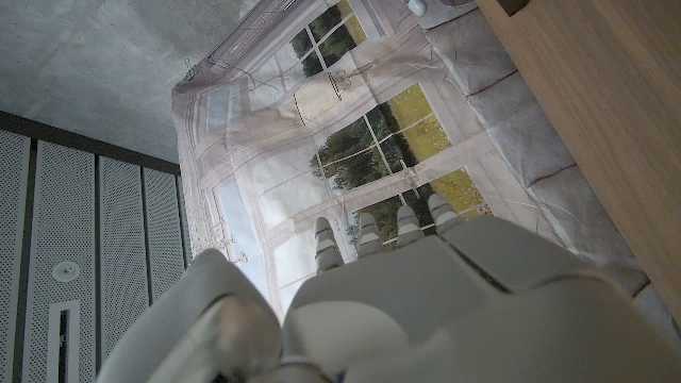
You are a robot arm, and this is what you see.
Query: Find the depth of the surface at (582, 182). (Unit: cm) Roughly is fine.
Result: 38 cm
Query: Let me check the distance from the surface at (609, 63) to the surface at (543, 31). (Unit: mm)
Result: 109 mm
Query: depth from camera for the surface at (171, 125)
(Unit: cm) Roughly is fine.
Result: 124 cm
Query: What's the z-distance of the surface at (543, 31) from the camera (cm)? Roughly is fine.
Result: 34 cm
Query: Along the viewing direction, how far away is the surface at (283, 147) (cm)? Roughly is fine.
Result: 57 cm
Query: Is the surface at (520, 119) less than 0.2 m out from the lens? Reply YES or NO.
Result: NO
